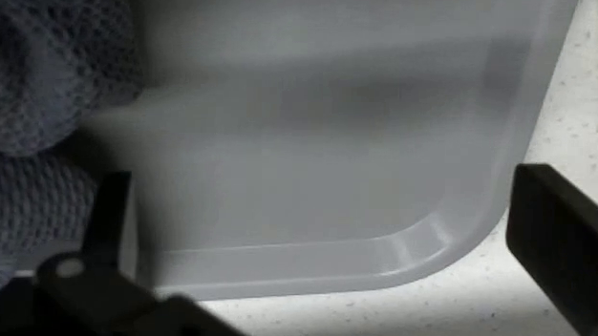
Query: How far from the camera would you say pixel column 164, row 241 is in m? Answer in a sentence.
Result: As far as I can tell, pixel column 164, row 241 is 0.320 m from the camera.
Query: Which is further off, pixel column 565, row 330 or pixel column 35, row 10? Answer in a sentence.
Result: For pixel column 565, row 330 versus pixel column 35, row 10, the deeper object is pixel column 565, row 330.
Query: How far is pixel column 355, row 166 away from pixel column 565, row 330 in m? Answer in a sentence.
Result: The segment joining pixel column 355, row 166 and pixel column 565, row 330 has a length of 0.176 m.
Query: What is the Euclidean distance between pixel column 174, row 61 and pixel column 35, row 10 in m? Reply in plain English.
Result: Straight-line distance, pixel column 174, row 61 to pixel column 35, row 10: 0.085 m.
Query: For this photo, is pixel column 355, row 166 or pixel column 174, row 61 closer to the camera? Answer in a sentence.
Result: From the camera's viewpoint, the closer of pixel column 355, row 166 and pixel column 174, row 61 is pixel column 174, row 61.
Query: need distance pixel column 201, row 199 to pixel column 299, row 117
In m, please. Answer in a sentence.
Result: The Euclidean distance from pixel column 201, row 199 to pixel column 299, row 117 measures 0.059 m.
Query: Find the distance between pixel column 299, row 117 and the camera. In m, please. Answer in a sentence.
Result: Relative to the camera, pixel column 299, row 117 sits at a depth of 0.285 m.
